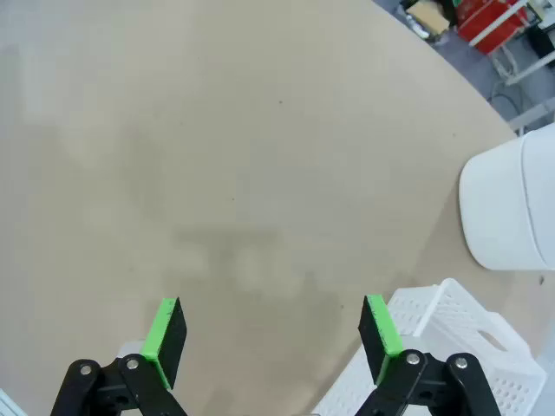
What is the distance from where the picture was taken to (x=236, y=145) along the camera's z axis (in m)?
0.257

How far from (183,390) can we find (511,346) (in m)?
0.291

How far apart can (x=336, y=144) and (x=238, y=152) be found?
89 millimetres

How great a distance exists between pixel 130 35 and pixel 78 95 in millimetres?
79

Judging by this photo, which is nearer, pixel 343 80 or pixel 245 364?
pixel 245 364

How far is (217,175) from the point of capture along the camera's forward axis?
0.251 metres

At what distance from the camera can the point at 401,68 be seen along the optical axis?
30.4 cm

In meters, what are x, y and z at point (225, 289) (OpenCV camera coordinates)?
(-0.041, 0.057, 0.241)

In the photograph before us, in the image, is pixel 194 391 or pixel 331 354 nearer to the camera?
pixel 194 391

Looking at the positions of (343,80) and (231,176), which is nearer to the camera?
(231,176)

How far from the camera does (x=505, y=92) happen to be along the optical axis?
1576mm

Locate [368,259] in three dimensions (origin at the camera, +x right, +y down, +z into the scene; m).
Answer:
(0.080, 0.038, 0.267)

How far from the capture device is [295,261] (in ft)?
0.834

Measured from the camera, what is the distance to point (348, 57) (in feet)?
0.955

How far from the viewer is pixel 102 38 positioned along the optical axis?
0.245 m

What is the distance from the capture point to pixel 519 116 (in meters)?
1.195

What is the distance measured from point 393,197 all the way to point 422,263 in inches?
2.78

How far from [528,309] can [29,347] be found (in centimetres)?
55.7

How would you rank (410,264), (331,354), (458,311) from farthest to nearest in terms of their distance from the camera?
(410,264), (331,354), (458,311)

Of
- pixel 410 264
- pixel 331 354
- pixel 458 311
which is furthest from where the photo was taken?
pixel 410 264

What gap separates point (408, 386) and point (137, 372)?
8.2cm

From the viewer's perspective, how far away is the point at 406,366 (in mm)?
85

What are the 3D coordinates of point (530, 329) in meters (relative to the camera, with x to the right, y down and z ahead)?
(0.336, 0.151, 0.301)
